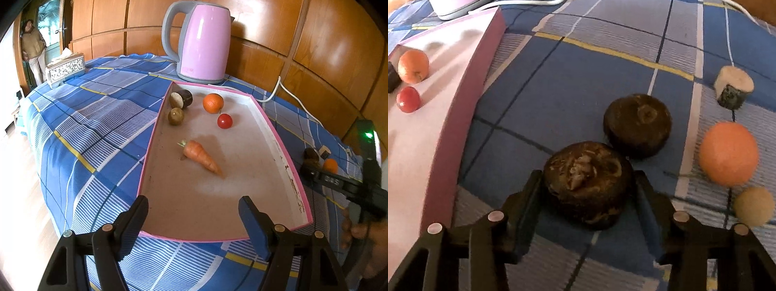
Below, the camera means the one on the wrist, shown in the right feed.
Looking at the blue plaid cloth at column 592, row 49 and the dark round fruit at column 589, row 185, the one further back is the blue plaid cloth.
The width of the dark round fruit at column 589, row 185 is 1.9 inches.
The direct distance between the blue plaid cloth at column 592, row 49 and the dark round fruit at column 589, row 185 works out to 5.4 inches.
